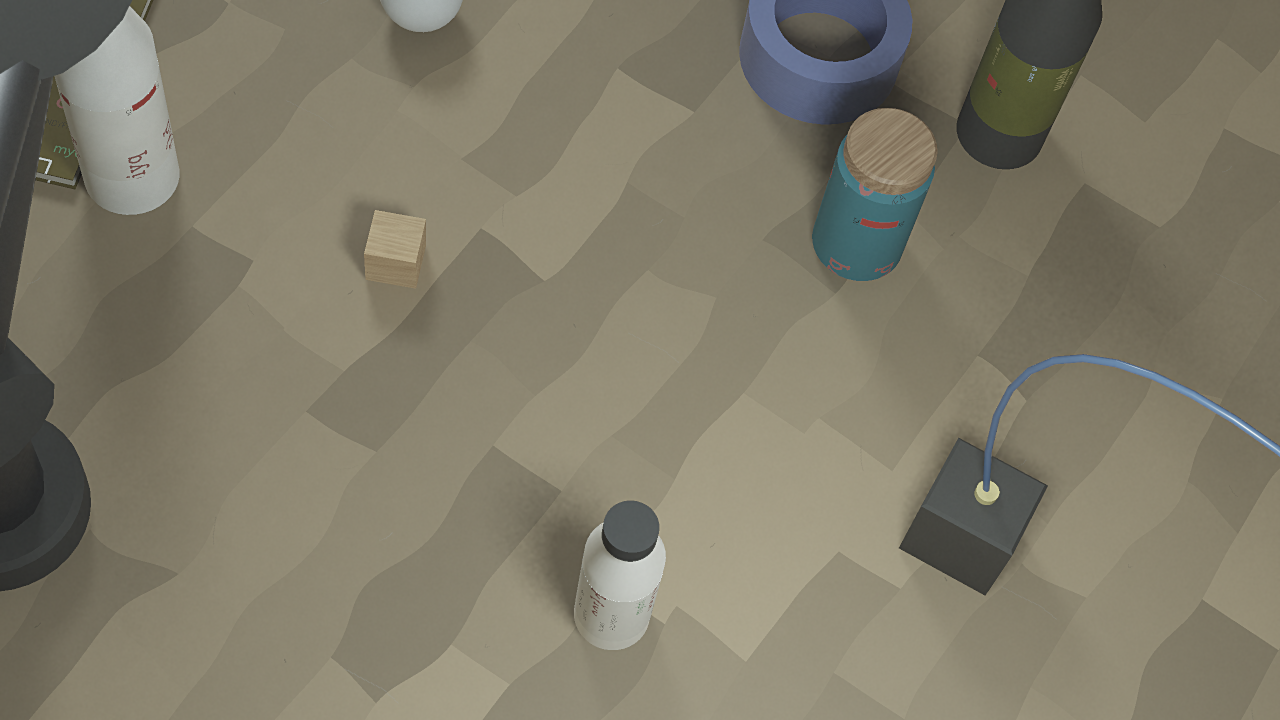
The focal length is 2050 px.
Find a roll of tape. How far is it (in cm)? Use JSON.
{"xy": [817, 79], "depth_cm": 133.5}
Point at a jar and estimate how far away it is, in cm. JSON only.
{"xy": [874, 194], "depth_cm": 123.2}
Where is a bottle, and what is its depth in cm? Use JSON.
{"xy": [620, 577], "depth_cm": 110.2}
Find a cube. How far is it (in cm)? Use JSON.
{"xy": [395, 249], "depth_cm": 126.5}
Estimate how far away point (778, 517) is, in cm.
124.1
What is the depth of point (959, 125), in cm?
137.7
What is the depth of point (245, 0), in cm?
138.1
